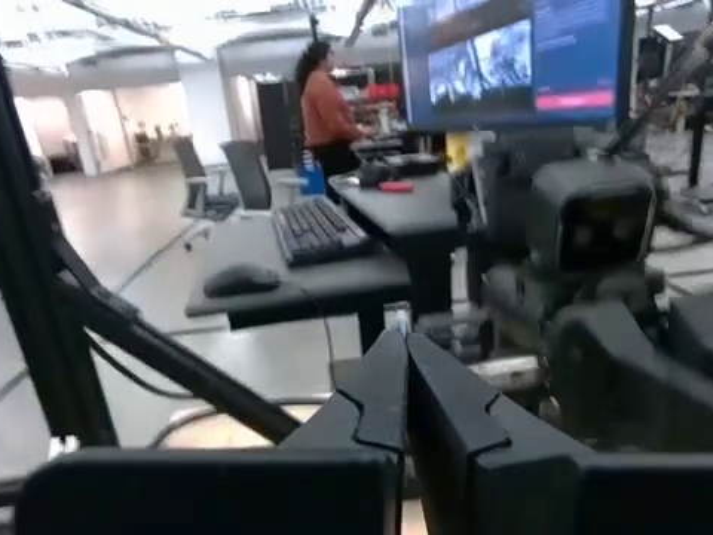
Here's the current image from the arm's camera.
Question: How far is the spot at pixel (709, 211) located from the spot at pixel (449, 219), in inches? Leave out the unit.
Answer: 152.6

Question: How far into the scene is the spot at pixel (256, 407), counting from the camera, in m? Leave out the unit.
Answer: 0.396

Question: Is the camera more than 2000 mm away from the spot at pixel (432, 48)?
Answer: No.

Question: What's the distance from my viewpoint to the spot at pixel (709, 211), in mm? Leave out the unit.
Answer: 3648

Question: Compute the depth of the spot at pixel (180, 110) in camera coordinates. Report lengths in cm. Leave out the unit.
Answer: 452.4

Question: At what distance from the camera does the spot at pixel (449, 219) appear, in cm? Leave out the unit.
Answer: 76.6

